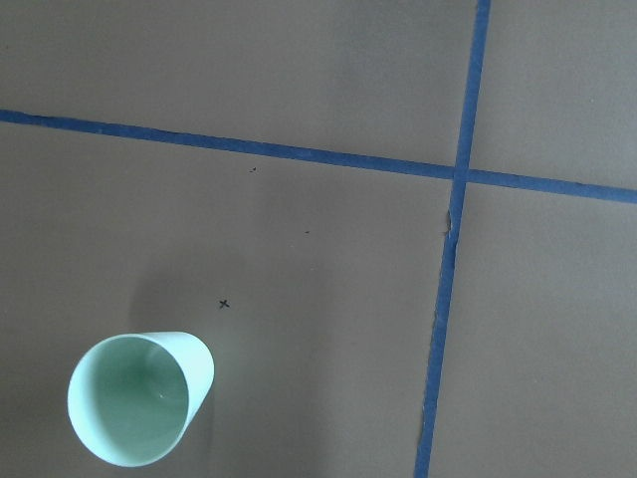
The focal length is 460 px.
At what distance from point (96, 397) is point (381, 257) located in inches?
8.57

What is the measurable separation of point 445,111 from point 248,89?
0.155m

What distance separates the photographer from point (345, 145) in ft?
1.174

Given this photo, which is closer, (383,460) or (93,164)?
(383,460)

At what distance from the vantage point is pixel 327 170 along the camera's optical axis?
14.07 inches

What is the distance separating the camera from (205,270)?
358 millimetres

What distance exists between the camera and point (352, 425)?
345mm

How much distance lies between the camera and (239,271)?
0.357 m

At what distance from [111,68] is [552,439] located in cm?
44.5

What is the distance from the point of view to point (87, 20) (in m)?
0.377

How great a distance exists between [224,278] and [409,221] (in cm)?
14.9

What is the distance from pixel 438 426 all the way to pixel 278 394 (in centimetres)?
12.2

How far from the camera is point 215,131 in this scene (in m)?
0.365

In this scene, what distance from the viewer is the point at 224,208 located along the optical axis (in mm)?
360

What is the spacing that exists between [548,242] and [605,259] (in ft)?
0.141

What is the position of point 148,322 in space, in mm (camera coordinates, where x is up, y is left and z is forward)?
(-66, 133, 359)

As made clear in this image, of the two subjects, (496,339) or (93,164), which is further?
(93,164)

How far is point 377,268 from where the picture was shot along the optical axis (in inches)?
13.81

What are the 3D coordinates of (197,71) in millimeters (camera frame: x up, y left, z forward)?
(133, 98, 368)

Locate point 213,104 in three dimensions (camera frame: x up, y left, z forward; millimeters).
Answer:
(106, 84, 366)
